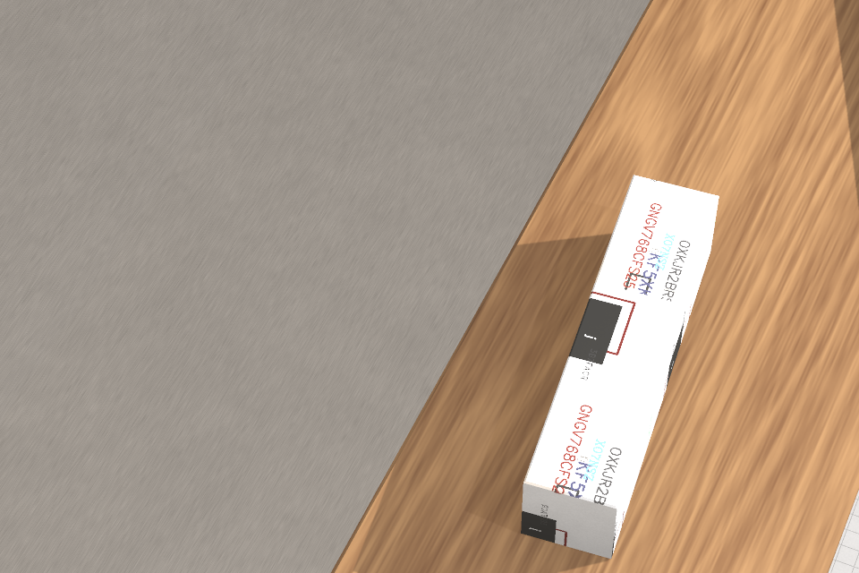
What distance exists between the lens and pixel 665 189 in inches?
40.43

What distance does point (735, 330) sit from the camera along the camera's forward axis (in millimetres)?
1033

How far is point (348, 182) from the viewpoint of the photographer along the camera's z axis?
7.484ft

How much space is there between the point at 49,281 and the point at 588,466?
4.419 feet

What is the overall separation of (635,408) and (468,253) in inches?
50.13

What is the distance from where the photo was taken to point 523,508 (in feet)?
3.125

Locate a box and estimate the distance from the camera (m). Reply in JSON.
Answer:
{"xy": [618, 368], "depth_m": 0.969}

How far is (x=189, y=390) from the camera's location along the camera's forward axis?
6.997 feet

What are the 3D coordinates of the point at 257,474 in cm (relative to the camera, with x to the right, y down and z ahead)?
(-15.9, 17.4, 207.7)

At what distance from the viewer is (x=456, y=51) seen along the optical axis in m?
2.385

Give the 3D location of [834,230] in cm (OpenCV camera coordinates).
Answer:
(19.2, -2.7, 106.7)

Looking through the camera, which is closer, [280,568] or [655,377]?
[655,377]

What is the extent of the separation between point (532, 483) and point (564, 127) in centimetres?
141.1

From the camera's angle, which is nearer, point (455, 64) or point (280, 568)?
point (280, 568)

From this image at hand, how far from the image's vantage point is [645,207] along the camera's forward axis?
3.349 ft

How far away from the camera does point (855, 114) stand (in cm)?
111.0

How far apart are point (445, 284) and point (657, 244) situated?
1.199 m

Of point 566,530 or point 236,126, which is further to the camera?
point 236,126
